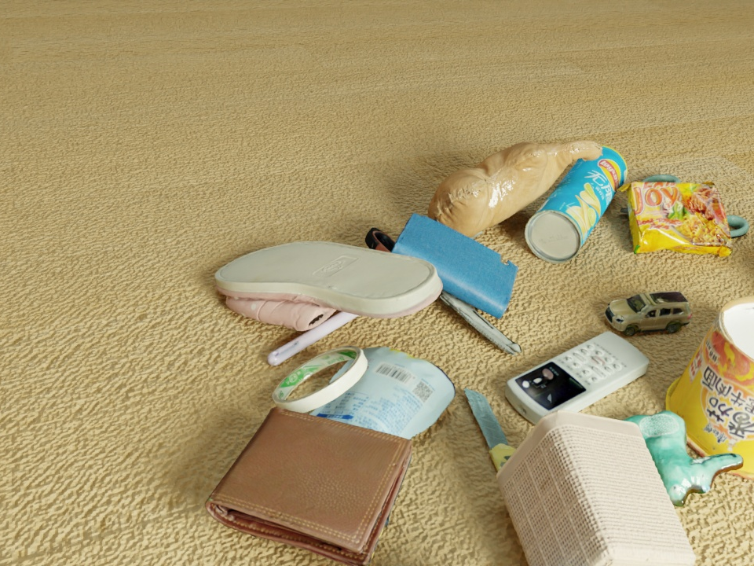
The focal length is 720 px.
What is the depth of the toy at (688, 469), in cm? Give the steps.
Edges: (634, 415), (682, 505)
Physical span across the line of sight: about 8.6 cm
Apparent span = sqrt((682 - 634)^2 + (505 - 415)^2) = 102 px
Distance from the camera = focal length * physical span / apparent span = 720 * 8.6 / 102 = 60.7 cm
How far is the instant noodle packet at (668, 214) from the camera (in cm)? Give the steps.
Edges: (628, 218), (727, 220)
Physical span across the line of sight: about 12.4 cm
Apparent span = sqrt((727 - 628)^2 + (220 - 218)^2) = 99 px
Distance from the camera = focal length * physical span / apparent span = 720 * 12.4 / 99 = 90.2 cm
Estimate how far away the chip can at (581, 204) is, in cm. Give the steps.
Edges: (614, 150), (538, 257)
Physical span across the line of sight: about 16.6 cm
Apparent span = sqrt((614 - 538)^2 + (257 - 150)^2) = 131 px
Distance from the camera = focal length * physical span / apparent span = 720 * 16.6 / 131 = 91.2 cm
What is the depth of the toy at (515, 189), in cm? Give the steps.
Edges: (440, 223), (592, 141)
Physical span across the line of sight: about 20.9 cm
Apparent span = sqrt((592 - 440)^2 + (223 - 141)^2) = 173 px
Distance from the camera = focal length * physical span / apparent span = 720 * 20.9 / 173 = 87.0 cm
